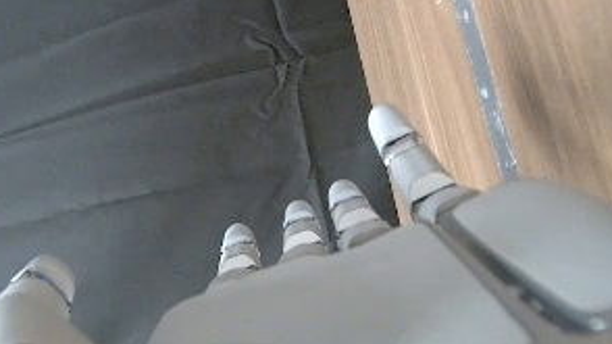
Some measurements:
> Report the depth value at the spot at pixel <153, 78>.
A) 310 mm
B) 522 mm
B) 522 mm
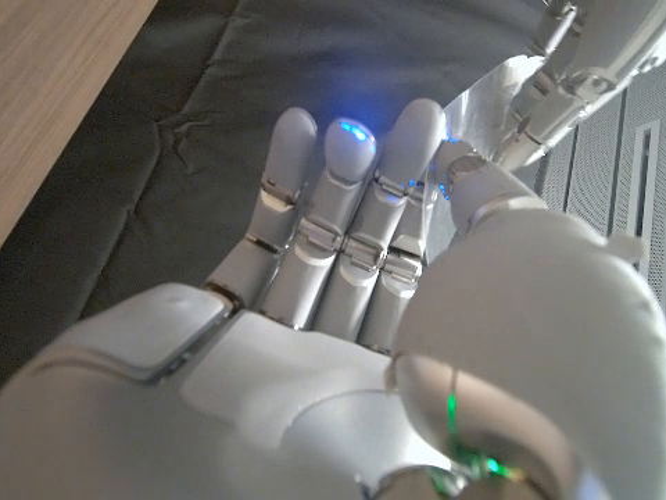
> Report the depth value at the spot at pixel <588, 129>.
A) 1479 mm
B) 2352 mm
A) 1479 mm
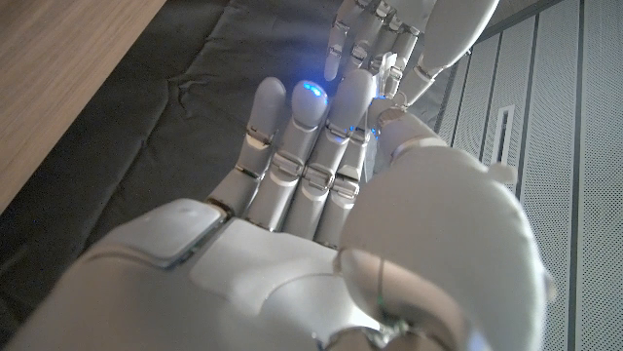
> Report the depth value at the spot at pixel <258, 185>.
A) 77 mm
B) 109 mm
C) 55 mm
B) 109 mm
